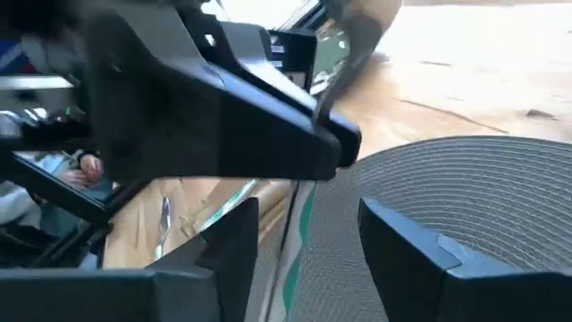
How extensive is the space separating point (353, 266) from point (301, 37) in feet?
0.60

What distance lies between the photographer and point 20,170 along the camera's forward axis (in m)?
0.49

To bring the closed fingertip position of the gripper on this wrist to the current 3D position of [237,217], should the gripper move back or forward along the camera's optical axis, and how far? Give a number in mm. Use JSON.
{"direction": "back", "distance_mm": 26}

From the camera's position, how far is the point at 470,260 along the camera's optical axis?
0.06m

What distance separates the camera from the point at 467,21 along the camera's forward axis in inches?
14.52

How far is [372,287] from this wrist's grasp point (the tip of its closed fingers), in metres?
0.15

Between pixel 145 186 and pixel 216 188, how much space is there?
0.921 feet

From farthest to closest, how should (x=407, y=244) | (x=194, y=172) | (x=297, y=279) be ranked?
1. (x=297, y=279)
2. (x=194, y=172)
3. (x=407, y=244)

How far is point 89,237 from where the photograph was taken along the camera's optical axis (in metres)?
0.59

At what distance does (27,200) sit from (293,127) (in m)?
1.62

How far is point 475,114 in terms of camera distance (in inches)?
10.76

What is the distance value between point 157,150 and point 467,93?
1.019 ft

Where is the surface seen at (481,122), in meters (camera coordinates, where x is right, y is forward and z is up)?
(0.180, 0.265, 0.037)

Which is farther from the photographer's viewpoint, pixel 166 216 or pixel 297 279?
pixel 166 216

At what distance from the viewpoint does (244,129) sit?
8.3cm

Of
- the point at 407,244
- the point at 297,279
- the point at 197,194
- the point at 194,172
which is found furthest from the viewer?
the point at 197,194

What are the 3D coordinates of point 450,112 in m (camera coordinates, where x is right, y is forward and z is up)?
(0.167, 0.292, 0.050)

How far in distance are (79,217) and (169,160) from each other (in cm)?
61.1

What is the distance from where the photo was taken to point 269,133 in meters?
0.08

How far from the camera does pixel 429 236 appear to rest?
7.4cm

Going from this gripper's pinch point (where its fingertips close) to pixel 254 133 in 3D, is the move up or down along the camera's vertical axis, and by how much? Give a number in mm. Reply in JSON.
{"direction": "up", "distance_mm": 27}

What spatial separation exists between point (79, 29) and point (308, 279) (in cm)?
24.0

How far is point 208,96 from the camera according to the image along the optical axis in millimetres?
83

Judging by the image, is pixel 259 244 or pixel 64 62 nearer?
pixel 64 62

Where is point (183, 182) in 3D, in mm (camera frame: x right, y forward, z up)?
(-184, 522, -38)

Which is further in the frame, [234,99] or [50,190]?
[50,190]

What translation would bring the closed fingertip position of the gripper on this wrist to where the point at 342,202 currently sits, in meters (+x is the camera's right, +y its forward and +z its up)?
(0.047, 0.185, -0.023)
